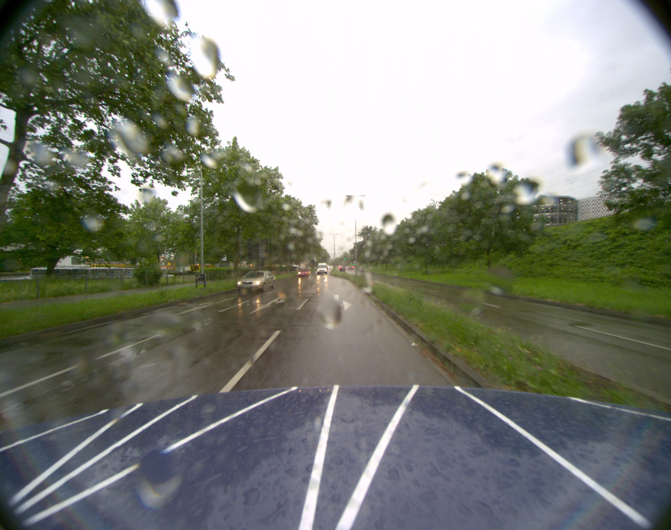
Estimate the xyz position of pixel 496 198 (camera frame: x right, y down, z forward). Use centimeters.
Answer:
(1280, -553, 1893)

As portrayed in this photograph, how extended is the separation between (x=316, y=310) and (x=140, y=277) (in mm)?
21217

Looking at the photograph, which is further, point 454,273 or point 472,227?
point 454,273

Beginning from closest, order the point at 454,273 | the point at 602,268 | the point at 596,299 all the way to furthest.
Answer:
1. the point at 596,299
2. the point at 602,268
3. the point at 454,273

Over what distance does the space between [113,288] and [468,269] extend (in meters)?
35.9

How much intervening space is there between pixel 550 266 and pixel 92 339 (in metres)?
29.3

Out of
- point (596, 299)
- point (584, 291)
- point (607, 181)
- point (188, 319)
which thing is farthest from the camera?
point (584, 291)

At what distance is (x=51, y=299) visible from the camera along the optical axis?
1391 centimetres

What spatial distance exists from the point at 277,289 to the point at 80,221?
1138cm

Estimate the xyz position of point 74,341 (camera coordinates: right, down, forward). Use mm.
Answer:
(-7073, 1986, 6345)

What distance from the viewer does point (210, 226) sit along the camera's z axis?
20.2 meters

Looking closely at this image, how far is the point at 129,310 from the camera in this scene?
29.1 ft

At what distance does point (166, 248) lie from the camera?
41166 millimetres

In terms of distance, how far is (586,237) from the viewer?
2105cm

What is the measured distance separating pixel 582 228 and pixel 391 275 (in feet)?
81.1

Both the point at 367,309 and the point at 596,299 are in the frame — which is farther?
the point at 596,299

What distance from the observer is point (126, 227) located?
1191 cm

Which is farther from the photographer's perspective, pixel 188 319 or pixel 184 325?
pixel 188 319

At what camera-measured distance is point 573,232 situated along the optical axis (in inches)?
931

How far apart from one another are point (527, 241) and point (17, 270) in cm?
5215

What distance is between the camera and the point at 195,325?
7212 mm

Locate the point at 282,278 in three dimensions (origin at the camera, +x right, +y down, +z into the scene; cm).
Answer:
(-746, 152, 3223)

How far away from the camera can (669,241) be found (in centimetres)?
1515
